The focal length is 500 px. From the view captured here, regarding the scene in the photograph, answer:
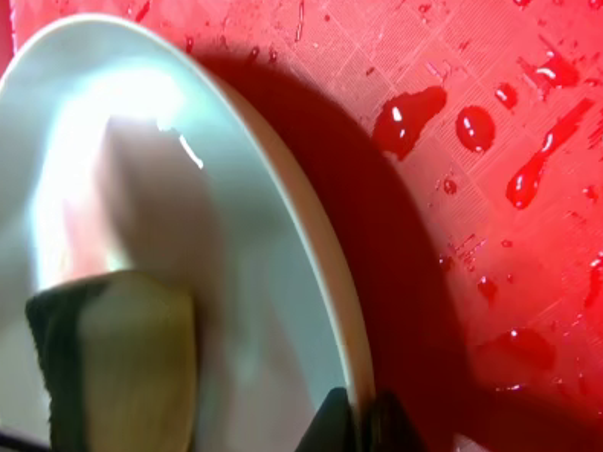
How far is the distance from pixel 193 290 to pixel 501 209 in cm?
9.2

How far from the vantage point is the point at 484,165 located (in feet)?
0.279

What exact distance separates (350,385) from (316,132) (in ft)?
0.179

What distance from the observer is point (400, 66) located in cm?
9.5

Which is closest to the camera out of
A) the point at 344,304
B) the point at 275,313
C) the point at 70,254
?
the point at 344,304

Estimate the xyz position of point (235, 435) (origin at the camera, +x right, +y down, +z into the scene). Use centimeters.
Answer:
(-1.7, 5.7, 13.6)

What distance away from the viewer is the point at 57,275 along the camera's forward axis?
0.192m

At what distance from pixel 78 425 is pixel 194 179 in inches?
2.75

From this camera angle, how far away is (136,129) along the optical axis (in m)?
0.150

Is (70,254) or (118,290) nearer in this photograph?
(118,290)

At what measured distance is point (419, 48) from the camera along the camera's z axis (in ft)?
0.300

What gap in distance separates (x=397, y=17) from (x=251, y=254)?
0.064m

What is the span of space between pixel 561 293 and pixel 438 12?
5.5cm

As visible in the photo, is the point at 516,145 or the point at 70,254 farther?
the point at 70,254

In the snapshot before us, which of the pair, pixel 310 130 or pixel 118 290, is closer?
pixel 310 130

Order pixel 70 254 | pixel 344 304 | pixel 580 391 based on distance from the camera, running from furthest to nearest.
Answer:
pixel 70 254 > pixel 344 304 > pixel 580 391

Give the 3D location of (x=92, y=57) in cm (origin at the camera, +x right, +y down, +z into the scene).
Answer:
(-5.9, -4.8, 14.8)

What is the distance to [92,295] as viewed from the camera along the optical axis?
13.9cm

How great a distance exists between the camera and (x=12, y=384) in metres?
0.193

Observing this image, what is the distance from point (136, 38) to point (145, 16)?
0.064 ft

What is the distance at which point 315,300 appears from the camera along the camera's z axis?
11.1 centimetres

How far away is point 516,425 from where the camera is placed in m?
0.086

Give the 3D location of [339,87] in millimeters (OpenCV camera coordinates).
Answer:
(8, -29, 105)
